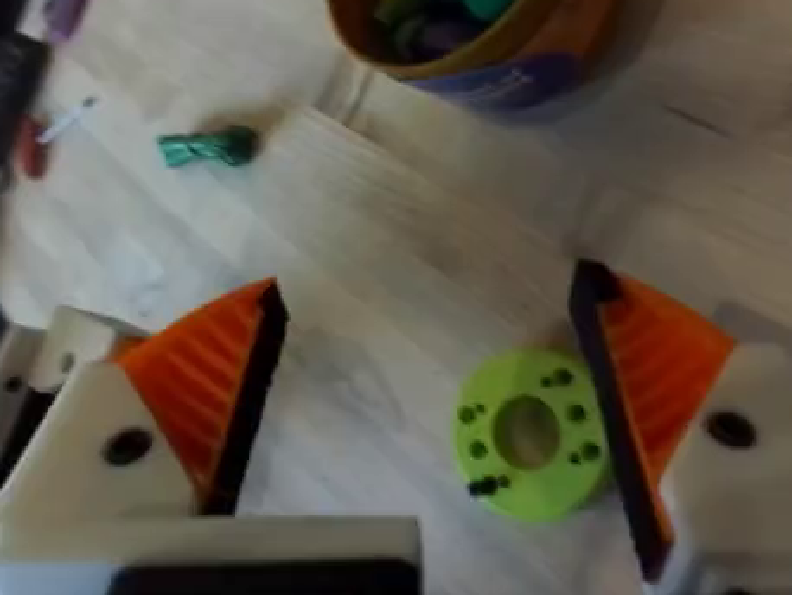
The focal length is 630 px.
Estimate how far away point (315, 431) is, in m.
0.43
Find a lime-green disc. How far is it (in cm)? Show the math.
Position in the image: (526, 433)
Opposite edges: (525, 352), (535, 520)
Apparent size = sqrt((535 - 525)^2 + (520 - 352)^2) = 168 px
Real size ≈ 8.7 cm
Depth = focal length * real size / apparent size = 630 * 8.7 / 168 = 32.6 cm
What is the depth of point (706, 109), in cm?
34.3
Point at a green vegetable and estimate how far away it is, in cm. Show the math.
Position in the image: (208, 147)
Opposite edges: (164, 156), (258, 142)
Apparent size = sqrt((258 - 164)^2 + (156 - 142)^2) = 95 px
Real size ≈ 8.0 cm
Depth = focal length * real size / apparent size = 630 * 8.0 / 95 = 53.1 cm
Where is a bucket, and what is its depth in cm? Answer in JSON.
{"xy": [488, 37], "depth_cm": 29.0}
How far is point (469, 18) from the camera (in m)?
0.35
